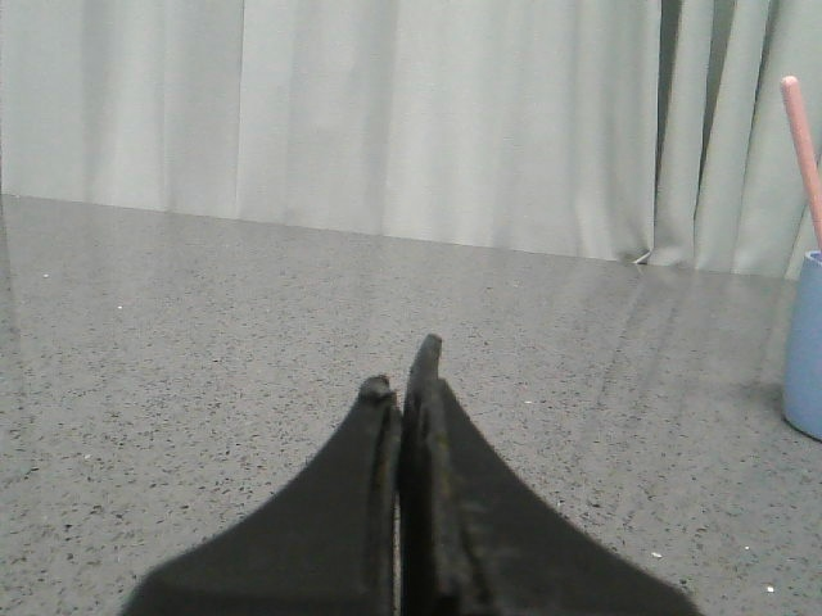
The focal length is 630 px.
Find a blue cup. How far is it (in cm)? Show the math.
Pixel: (803, 362)
Edge pixels: (802, 268), (802, 430)
Size in the image = 430 - 268 = 162 px
Physical size ≈ 9.9 cm
Depth = focal length × physical size / size in the image = 630 × 9.9 / 162 = 38.5 cm
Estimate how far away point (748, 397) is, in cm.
43.5
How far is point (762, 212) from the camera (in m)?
0.791
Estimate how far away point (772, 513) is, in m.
0.304
